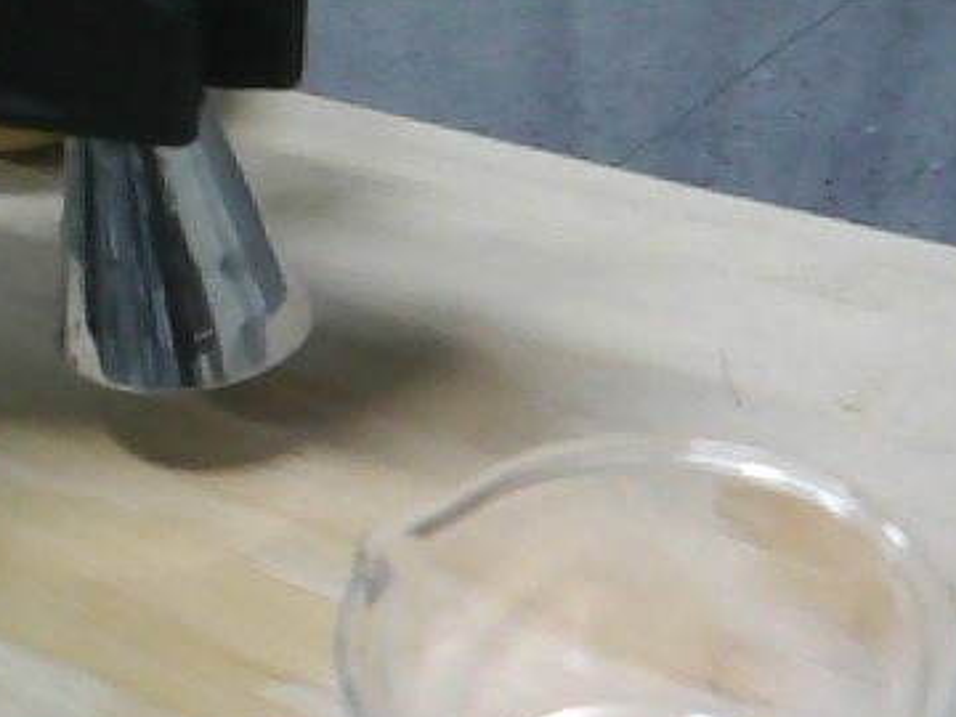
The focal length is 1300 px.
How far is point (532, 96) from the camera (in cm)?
40.5
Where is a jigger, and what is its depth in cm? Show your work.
Pixel: (184, 301)
Edges: (65, 287), (264, 228)
Size in pixels = √((264 − 65)² + (287 − 228)²) = 208 px
Actual size ≈ 3.2 cm
Distance = focal length × actual size ÷ size in pixels = 1300 × 3.2 ÷ 208 = 20.0 cm
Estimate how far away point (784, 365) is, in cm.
24.9
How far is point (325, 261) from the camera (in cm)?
27.8
